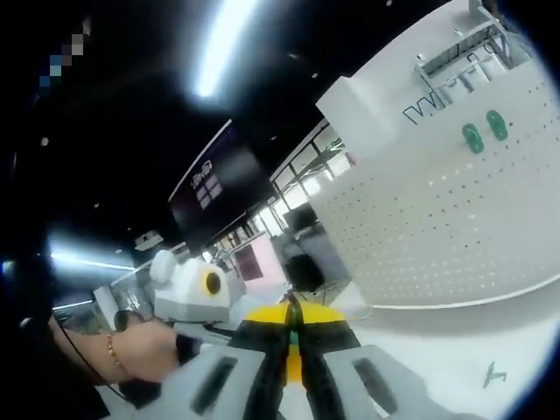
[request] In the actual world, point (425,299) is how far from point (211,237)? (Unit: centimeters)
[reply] 81.3
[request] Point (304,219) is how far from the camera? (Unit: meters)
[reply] 2.954
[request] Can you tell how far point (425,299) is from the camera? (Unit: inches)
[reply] 12.2
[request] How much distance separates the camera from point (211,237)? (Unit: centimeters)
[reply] 76.7
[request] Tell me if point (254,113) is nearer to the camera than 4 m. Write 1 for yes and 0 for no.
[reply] 1
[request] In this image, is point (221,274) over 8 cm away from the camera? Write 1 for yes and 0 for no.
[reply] 1
